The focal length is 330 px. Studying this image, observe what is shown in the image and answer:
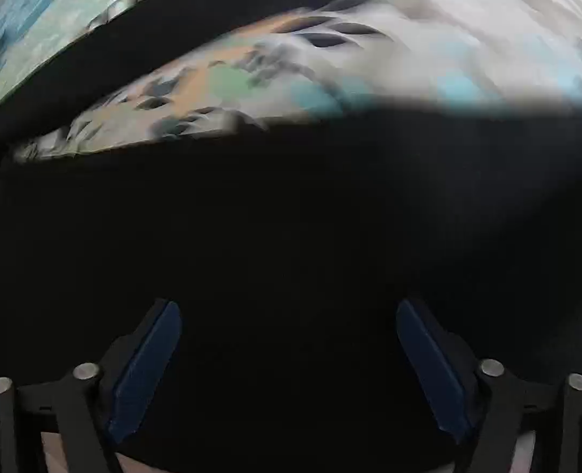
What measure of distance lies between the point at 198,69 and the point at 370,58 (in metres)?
0.126

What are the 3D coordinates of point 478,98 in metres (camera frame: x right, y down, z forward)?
(0.099, -0.070, 0.140)

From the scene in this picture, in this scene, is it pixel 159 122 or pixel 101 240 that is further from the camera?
pixel 159 122

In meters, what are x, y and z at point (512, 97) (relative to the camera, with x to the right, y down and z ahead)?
(0.120, -0.072, 0.135)

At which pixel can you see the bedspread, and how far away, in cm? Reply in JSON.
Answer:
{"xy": [336, 70], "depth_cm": 17.5}

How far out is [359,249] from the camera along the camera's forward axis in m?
0.126

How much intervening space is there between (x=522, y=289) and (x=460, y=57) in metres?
0.136

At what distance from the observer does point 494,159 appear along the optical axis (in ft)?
0.396

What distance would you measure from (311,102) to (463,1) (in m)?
0.151

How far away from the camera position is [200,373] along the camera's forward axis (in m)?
0.127

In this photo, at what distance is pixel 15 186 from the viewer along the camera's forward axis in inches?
8.90

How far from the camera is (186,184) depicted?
0.163 m

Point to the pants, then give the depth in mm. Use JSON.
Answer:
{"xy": [282, 232], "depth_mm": 138}

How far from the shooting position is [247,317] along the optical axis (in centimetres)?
13.0

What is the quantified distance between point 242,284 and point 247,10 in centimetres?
22.5

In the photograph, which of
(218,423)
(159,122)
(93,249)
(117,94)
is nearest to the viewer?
(218,423)

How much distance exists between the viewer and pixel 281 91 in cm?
18.0

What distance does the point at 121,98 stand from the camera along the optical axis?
0.237 meters

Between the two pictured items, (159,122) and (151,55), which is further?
(151,55)
